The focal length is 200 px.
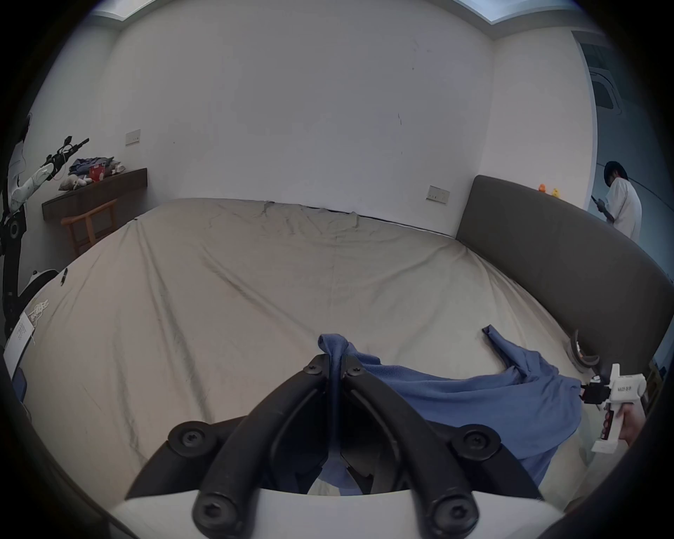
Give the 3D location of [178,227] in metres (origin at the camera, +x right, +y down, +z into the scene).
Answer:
(-0.635, -0.172, 0.623)

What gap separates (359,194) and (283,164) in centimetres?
48.3

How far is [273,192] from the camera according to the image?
1.079 metres

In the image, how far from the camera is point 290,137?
92.6 cm

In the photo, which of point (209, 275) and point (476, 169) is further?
point (476, 169)

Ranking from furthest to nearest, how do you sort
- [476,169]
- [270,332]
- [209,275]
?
1. [476,169]
2. [209,275]
3. [270,332]

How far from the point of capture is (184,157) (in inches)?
33.95

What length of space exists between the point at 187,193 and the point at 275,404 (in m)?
1.423

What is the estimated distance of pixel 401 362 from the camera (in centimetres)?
32.4

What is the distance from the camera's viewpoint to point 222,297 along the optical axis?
0.380m

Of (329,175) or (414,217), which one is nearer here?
(329,175)

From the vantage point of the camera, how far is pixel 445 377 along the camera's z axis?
0.300m

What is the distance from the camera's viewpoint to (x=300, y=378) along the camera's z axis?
0.082 metres

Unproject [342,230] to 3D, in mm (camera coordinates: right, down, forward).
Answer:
(23, -182, 884)

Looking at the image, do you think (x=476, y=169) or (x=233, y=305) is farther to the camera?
(x=476, y=169)

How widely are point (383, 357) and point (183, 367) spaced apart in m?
0.335

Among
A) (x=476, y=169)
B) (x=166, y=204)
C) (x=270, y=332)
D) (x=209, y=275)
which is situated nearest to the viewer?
(x=270, y=332)

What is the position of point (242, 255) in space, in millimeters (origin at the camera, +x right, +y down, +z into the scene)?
(-274, -42, 536)

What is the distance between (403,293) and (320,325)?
10.32 inches

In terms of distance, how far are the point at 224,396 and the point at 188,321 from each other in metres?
0.168

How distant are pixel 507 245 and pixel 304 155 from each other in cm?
124.1

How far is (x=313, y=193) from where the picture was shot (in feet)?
3.643

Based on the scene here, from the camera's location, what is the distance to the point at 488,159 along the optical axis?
3.196ft
